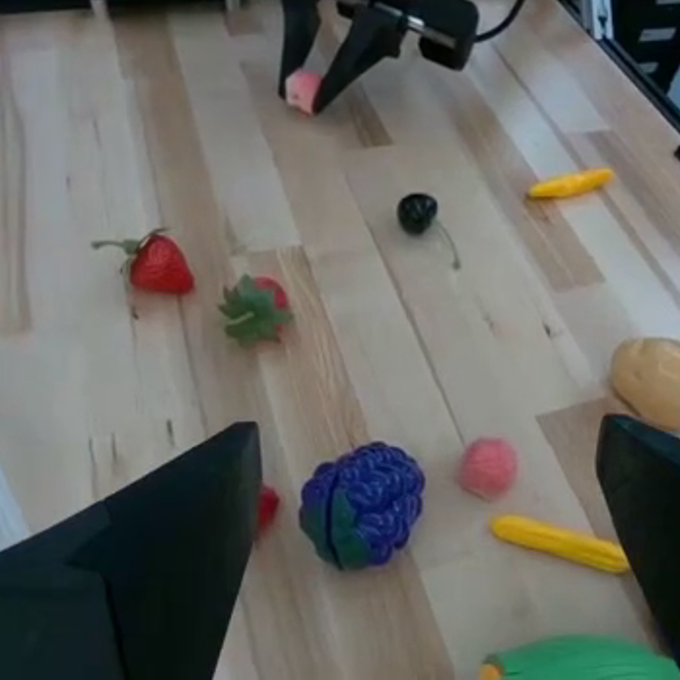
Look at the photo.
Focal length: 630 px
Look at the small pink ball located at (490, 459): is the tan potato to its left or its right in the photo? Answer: right
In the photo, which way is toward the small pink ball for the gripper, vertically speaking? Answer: down
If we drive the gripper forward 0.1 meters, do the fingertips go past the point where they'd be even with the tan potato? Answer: no
